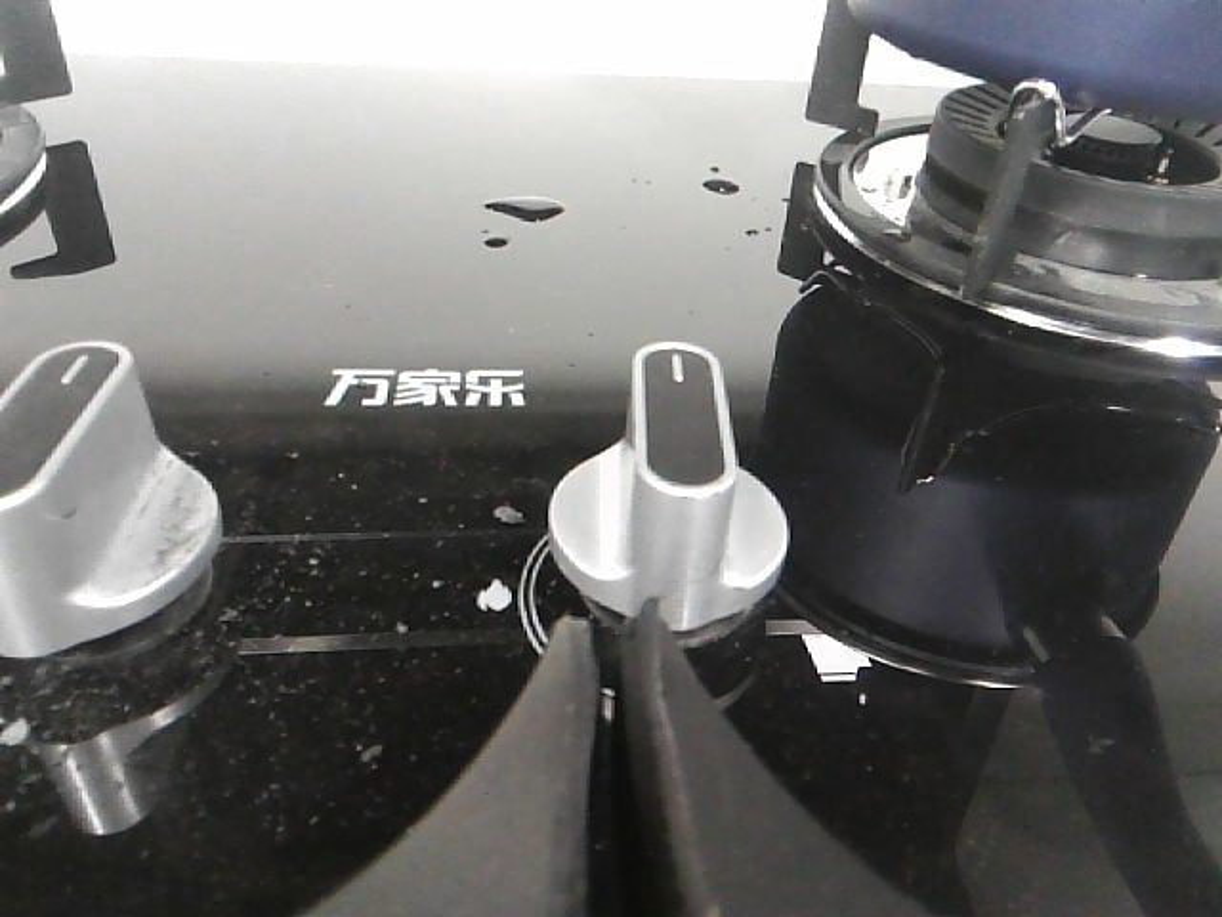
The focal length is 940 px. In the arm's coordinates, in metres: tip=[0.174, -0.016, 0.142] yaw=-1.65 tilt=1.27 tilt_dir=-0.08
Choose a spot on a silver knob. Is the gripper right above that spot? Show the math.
Silver knob: pixel (669, 497)
Going straight down, the gripper lands at: (601, 842)
Gap right in the picture ≈ 0.009 m
Gap up in the picture ≈ 0.031 m
Picture right, in the arm's axes = (cos(yaw), sin(yaw)) = (cos(-1.65), sin(-1.65)) = (-0.079, -0.997)
Picture up, in the arm's axes = (-sin(yaw), cos(yaw)) = (0.997, -0.079)
Move = gap right × picture right + gap up × picture up = 0.009 × (-0.079, -0.997) + 0.031 × (0.997, -0.079) = (0.030, -0.011) m
Target = tip + move = (0.174, -0.016) + (0.030, -0.011) = (0.204, -0.027) m
Length of the move = √(0.030² + (-0.011)²) = 0.032 m
Lined up (within 0.02 m)? 0.032 ≥ 0.02, so no
